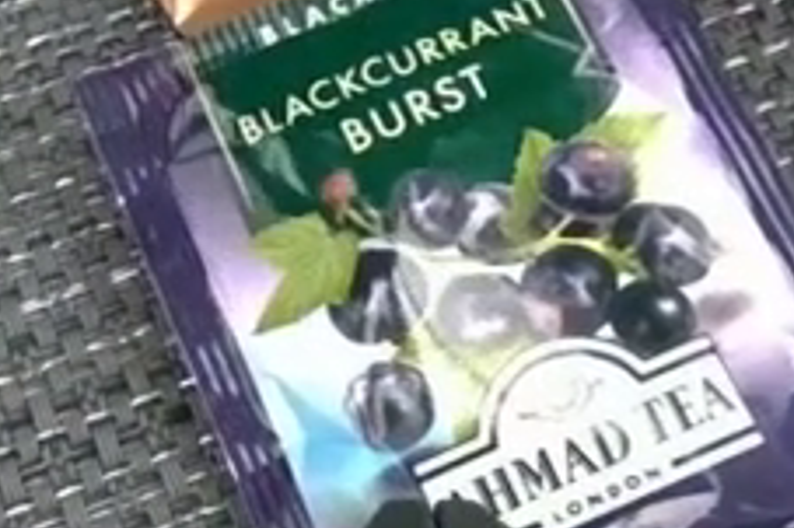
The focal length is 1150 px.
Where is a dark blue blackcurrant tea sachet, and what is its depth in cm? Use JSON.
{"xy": [515, 316], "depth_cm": 11.5}
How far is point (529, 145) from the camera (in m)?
0.123
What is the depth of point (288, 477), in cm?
10.9
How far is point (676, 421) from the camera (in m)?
0.112
